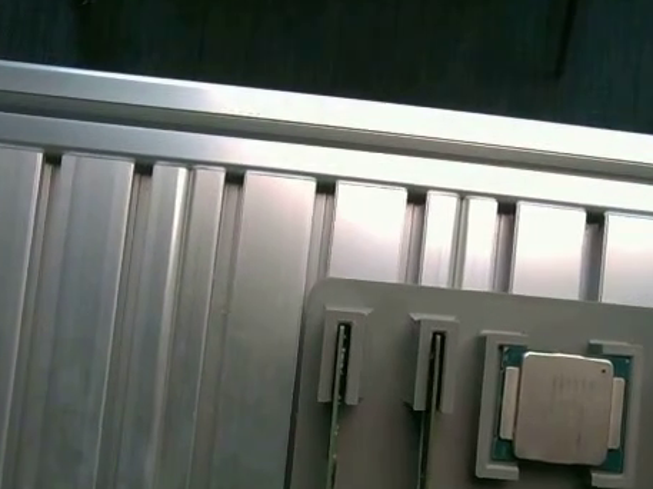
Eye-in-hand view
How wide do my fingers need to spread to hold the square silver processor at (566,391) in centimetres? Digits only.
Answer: 3.7
